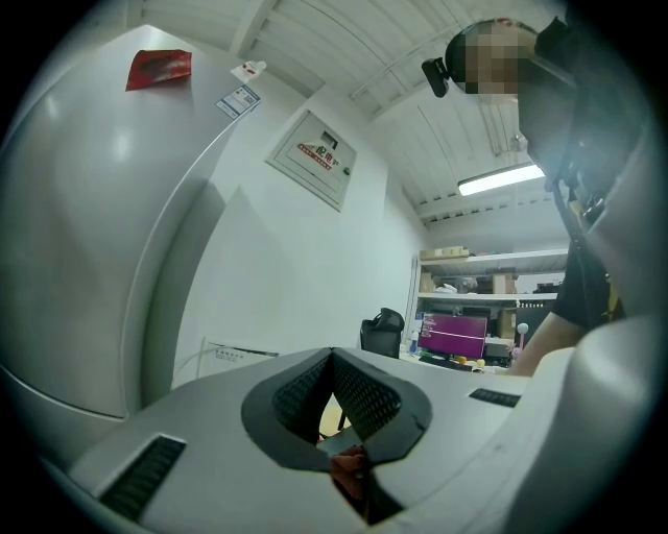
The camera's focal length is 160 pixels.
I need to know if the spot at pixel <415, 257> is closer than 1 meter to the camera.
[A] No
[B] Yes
A
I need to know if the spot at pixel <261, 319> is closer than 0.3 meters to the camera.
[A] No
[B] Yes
A
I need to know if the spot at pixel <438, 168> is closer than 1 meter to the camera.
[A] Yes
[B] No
B
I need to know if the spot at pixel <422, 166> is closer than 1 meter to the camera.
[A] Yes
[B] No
B
